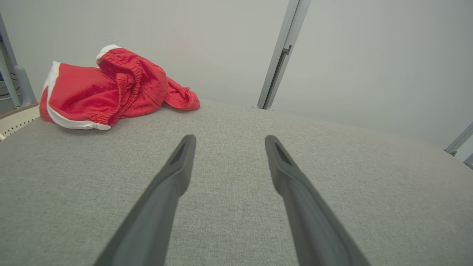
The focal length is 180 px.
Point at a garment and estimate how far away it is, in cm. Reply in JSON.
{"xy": [107, 88], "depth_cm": 30.6}
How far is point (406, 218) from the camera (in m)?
0.252
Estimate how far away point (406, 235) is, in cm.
22.9
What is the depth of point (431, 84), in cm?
71.7
